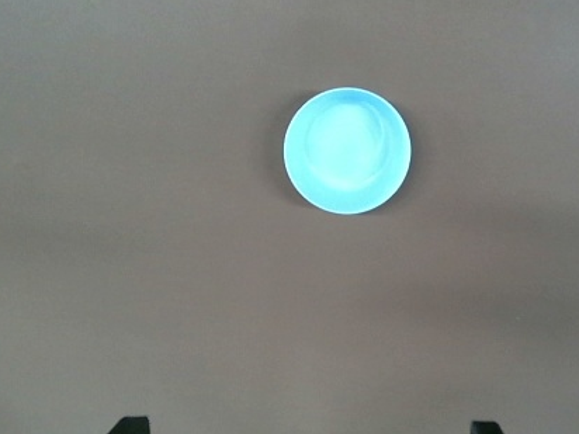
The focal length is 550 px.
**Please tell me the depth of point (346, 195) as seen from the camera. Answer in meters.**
0.556 meters

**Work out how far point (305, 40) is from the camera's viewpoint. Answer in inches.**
20.8 inches

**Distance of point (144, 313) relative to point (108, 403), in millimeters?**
131 millimeters

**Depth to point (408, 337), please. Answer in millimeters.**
607 millimeters

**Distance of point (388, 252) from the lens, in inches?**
22.9 inches

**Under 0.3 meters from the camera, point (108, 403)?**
nope

